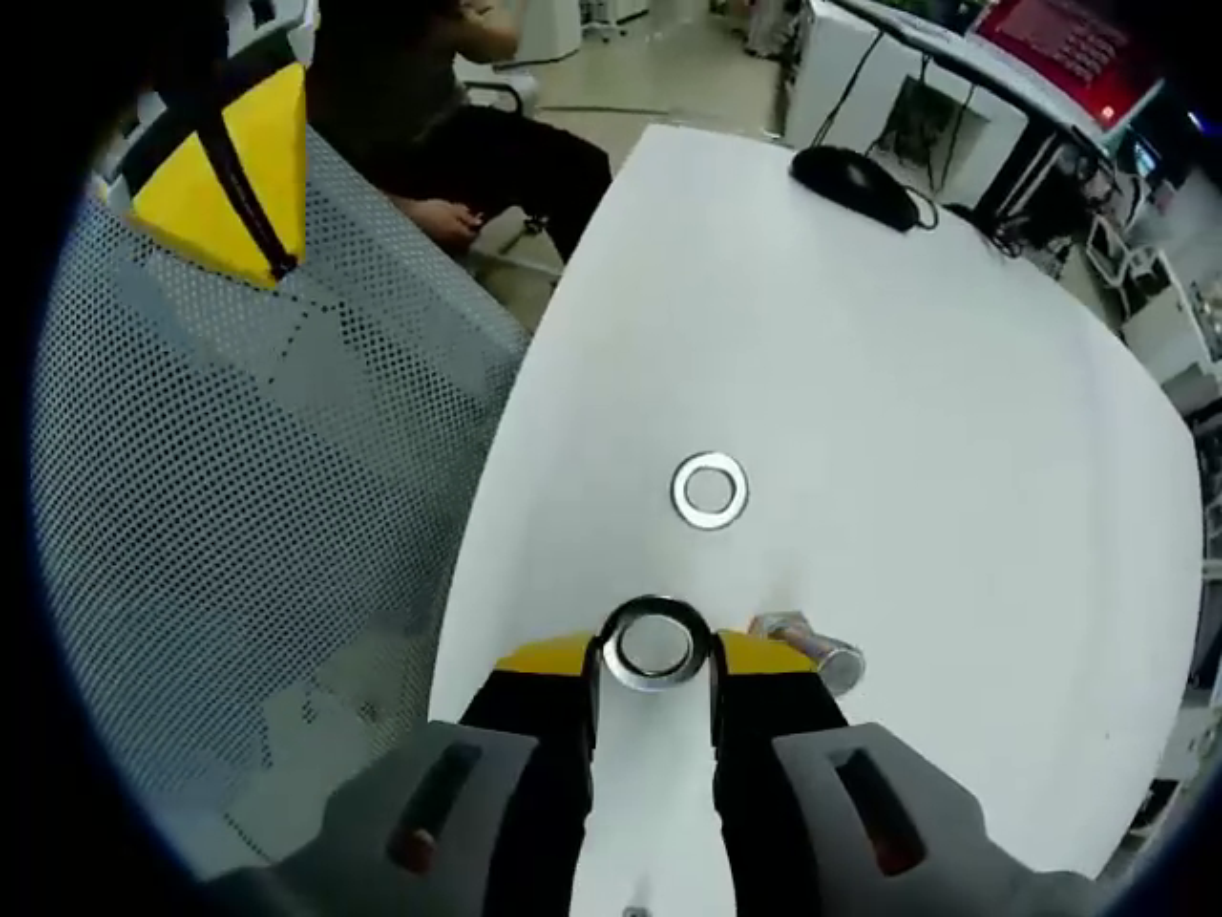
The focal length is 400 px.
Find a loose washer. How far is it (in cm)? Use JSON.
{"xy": [711, 488], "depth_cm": 18.9}
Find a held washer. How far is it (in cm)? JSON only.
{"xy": [652, 640], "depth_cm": 17.0}
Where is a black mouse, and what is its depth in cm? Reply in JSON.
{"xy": [854, 184], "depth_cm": 23.1}
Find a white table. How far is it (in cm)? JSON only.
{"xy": [917, 383], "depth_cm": 20.2}
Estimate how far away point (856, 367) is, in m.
0.205
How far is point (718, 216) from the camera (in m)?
0.242
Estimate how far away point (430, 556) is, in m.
0.198
